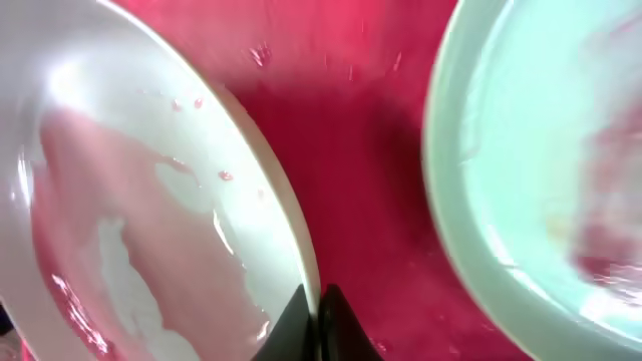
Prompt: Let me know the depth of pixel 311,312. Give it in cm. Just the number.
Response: 7.7

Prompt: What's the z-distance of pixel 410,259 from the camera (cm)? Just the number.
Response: 13.8

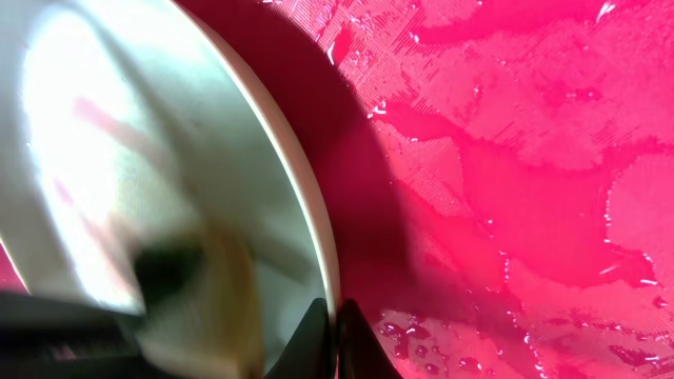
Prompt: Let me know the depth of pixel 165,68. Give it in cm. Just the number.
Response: 10.5

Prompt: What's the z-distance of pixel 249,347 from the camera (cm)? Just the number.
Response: 11.9

